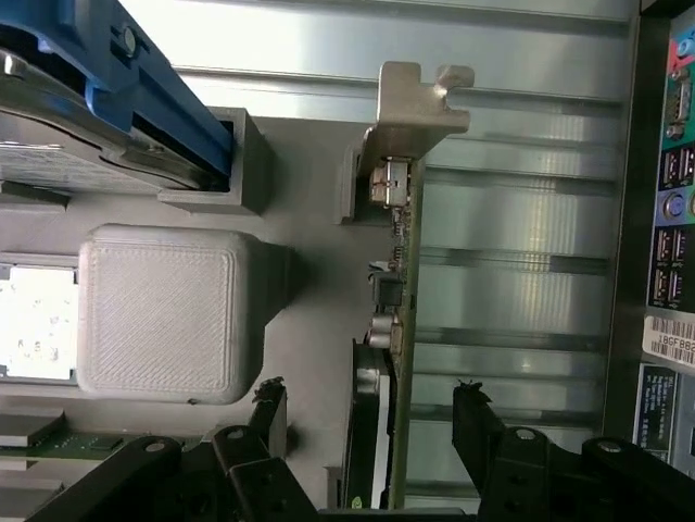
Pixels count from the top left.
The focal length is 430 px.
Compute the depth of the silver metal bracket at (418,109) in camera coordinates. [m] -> 0.086
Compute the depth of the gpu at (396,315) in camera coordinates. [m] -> 0.135
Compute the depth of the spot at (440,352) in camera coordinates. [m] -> 0.215
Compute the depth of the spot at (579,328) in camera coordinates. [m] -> 0.214
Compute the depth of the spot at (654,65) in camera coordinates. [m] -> 0.193
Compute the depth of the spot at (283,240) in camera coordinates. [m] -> 0.208
